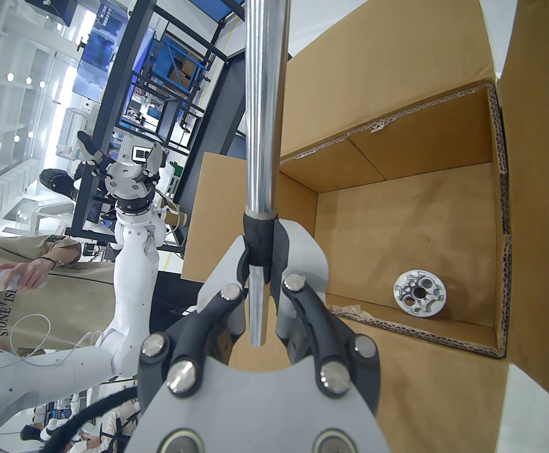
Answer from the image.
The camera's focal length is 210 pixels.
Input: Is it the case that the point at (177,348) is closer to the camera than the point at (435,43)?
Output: yes
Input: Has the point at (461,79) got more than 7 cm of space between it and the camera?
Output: yes
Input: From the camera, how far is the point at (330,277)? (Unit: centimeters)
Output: approximately 41.9 cm
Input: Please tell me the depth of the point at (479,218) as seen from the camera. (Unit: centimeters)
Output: approximately 26.4 cm
